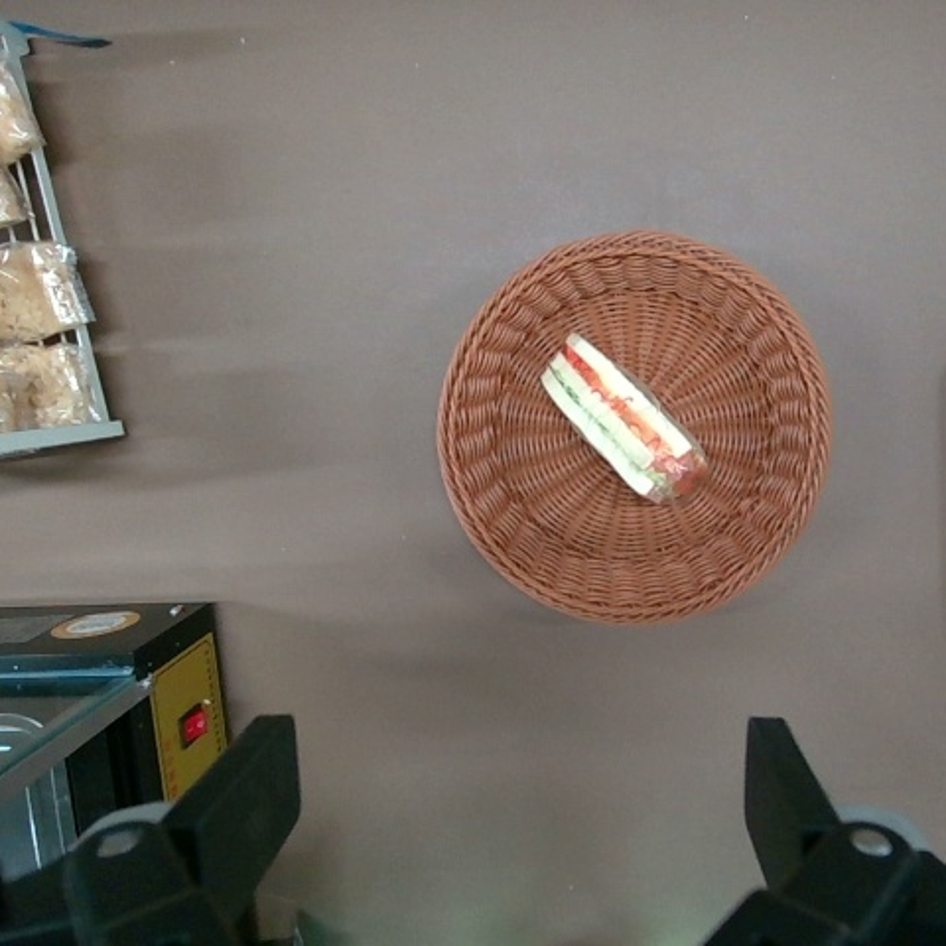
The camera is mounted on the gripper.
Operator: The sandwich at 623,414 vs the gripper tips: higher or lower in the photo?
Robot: Higher.
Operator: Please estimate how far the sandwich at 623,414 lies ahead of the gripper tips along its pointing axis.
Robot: Roughly 37.2 centimetres.
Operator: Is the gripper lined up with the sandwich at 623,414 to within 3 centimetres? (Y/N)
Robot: N.
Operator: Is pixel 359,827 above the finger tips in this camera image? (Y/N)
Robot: N.
